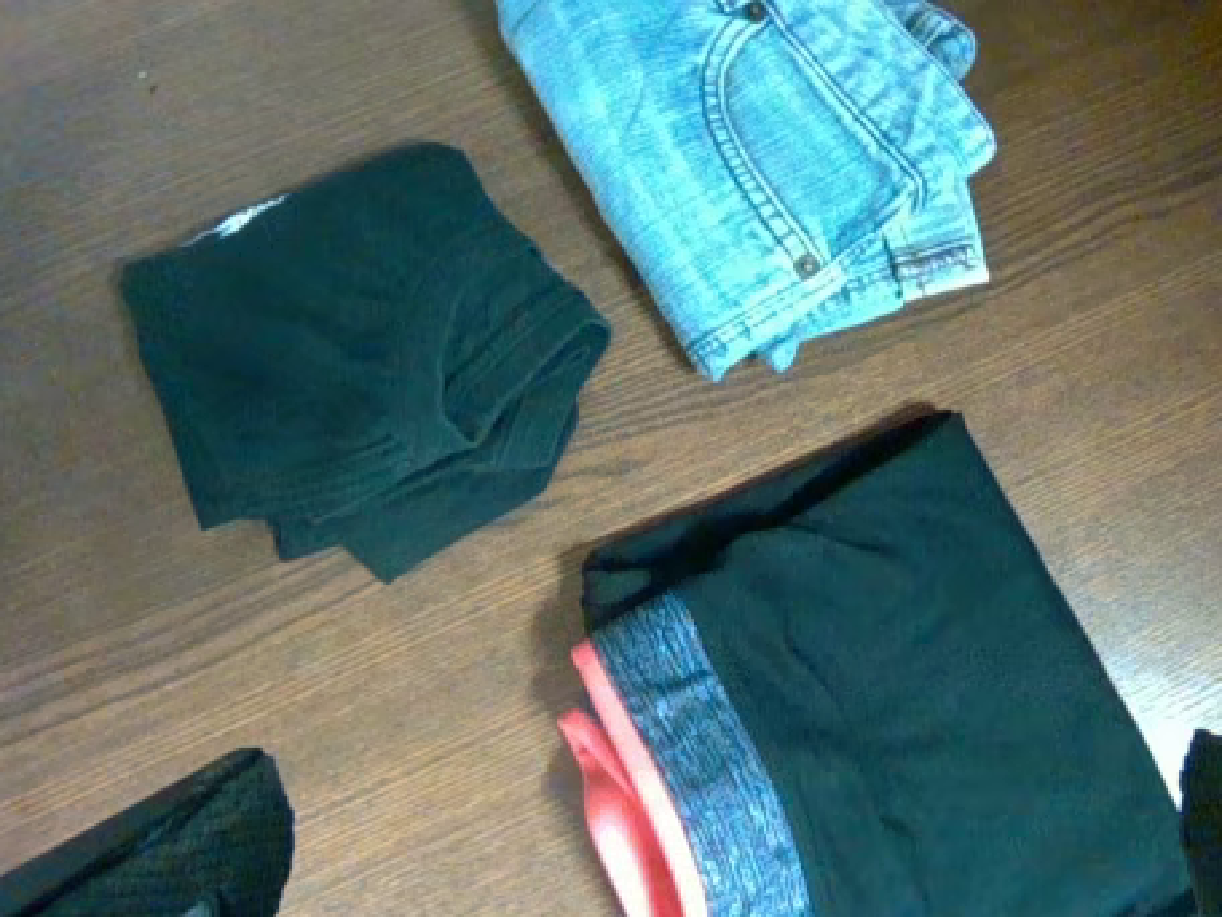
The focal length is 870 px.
In the robot's view, is the teal garment at column 371, row 339 wider than 30 cm?
A) Yes
B) No
B
For the teal garment at column 371, row 339, the stationary target, which direction must the blue garment at column 775, row 132 be moved horizontally in the image?
A) right
B) left
B
In the picture, would the teal garment at column 371, row 339 be moved right or left to get to the black cloth at column 907, row 666?
A) right
B) left
A
vertically in the picture, does the black cloth at column 907, row 666 go down or up to reach the teal garment at column 371, row 339?
A) down
B) up
B
